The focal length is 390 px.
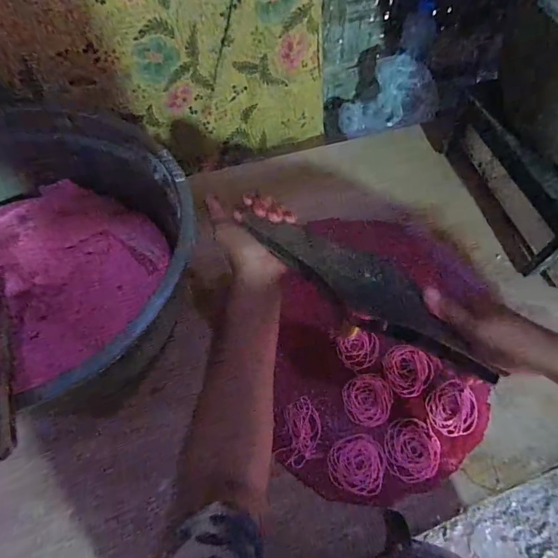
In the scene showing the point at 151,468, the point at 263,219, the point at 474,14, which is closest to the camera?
the point at 263,219

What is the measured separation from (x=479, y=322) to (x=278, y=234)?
0.715 feet

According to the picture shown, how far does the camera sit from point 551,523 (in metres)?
1.238

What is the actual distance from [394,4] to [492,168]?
39.8 cm

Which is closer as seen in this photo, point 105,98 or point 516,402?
point 516,402

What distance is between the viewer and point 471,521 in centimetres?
125.3

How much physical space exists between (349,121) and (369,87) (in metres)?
0.138

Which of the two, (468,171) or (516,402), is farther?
(468,171)

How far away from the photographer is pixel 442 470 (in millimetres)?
484

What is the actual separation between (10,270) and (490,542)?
155.4 centimetres

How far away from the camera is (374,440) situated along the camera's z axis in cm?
49.7

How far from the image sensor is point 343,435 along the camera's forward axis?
0.502 metres

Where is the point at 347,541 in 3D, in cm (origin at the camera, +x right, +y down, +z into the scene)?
(8.2, 31.2, 43.9)

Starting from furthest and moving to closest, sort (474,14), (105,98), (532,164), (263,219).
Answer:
(474,14) → (105,98) → (532,164) → (263,219)

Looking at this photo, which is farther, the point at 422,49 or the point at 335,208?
the point at 422,49

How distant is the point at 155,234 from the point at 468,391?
518mm

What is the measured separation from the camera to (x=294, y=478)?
47.3 centimetres

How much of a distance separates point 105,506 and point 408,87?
876mm

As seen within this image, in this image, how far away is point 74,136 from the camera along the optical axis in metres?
0.643

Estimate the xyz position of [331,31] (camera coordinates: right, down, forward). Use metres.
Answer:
(0.109, -0.498, 0.812)

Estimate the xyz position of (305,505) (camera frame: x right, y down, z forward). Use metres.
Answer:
(0.032, 0.278, 0.459)

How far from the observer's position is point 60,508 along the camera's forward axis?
1.492 ft

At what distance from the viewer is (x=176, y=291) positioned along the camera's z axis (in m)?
0.565
